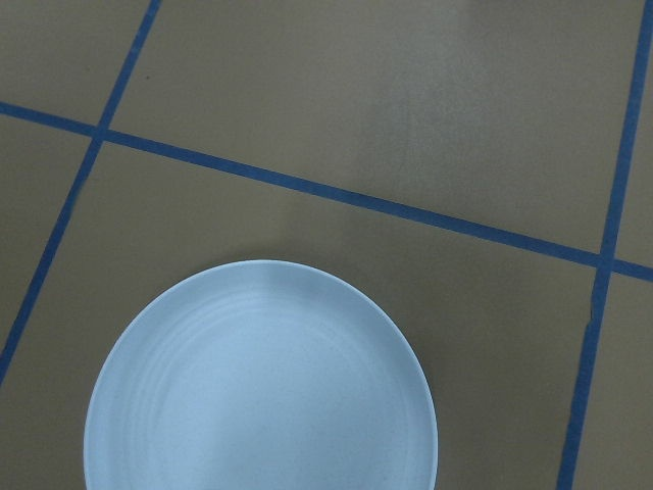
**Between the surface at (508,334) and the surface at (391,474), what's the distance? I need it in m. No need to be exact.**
around 0.13 m

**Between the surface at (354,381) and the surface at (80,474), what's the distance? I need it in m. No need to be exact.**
around 0.20 m

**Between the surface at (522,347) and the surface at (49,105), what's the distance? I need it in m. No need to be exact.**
around 0.42 m

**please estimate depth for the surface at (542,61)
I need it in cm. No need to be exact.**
around 38 cm

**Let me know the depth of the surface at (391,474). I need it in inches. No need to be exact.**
around 12 in

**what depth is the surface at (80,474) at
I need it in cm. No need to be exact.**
around 33 cm

